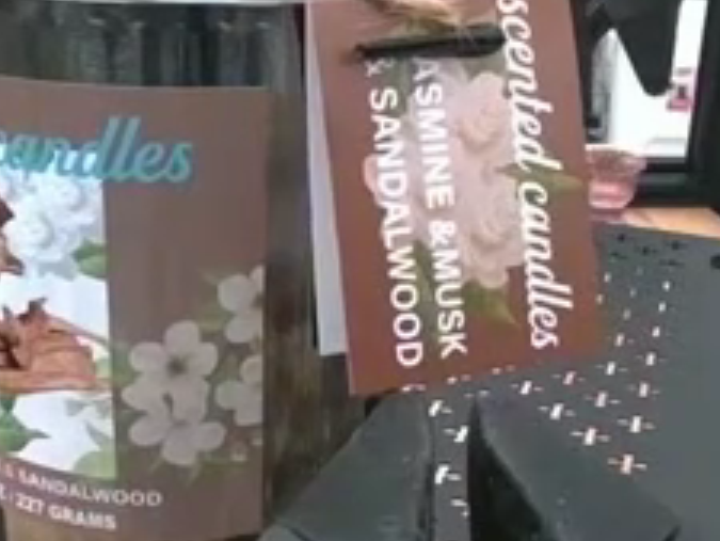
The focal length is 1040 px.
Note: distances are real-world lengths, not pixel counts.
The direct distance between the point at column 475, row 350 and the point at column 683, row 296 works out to 0.16 m.
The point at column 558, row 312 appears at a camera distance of 0.14 m.
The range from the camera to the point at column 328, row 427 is 0.15 m.
